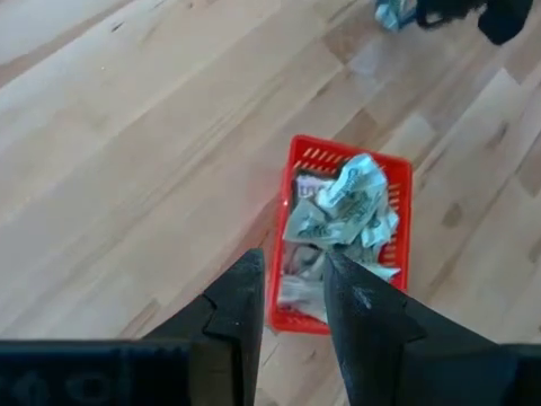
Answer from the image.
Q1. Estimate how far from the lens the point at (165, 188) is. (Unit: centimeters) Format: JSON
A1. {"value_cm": 31.8}

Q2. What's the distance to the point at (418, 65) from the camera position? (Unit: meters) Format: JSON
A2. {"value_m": 0.418}

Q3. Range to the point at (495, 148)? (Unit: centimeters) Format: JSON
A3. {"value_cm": 42.9}

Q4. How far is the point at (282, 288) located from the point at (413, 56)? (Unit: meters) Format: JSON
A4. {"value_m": 0.306}

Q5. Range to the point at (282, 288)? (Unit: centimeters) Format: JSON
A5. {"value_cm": 30.0}

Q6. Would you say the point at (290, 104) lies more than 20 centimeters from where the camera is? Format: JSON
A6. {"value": true}

